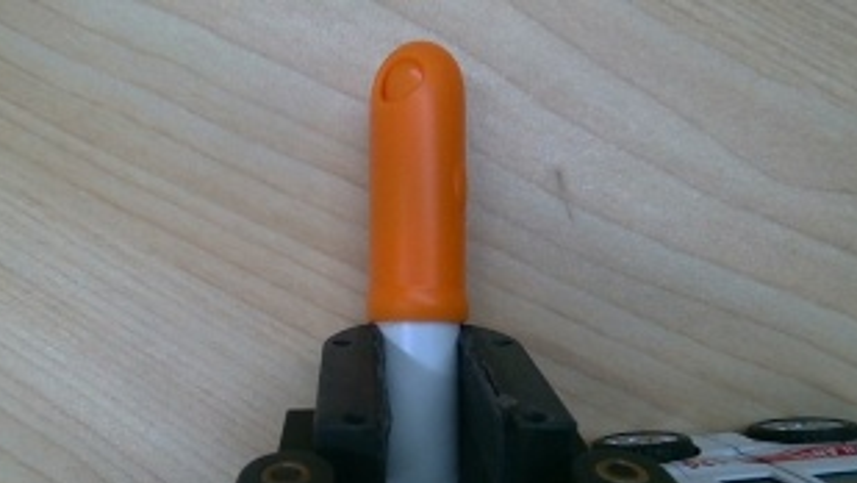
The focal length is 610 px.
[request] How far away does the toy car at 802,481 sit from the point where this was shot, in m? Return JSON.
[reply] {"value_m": 0.071}
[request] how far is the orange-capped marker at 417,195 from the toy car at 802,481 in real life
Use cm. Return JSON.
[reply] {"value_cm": 5.9}
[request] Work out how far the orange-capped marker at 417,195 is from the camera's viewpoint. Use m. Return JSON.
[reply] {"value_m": 0.084}
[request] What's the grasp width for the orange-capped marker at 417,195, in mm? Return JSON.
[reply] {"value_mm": 14}
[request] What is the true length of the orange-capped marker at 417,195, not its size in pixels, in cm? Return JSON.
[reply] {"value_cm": 3.9}
